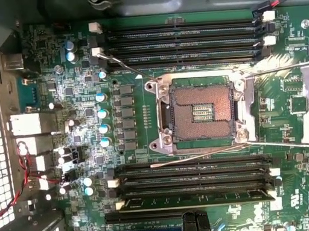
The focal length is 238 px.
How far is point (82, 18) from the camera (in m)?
0.210
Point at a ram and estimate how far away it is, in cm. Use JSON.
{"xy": [195, 198], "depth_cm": 21.9}
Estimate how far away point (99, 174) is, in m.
0.229
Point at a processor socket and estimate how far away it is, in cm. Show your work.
Location: (202, 114)
Opposite edges: (172, 114), (233, 111)
Apparent size = √((233 − 172)² + (114 − 111)²) = 61 px
Physical size ≈ 5.7 cm
Depth = focal length × physical size ÷ apparent size = 238 × 5.7 ÷ 61 = 22.2 cm
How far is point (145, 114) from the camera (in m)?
0.222
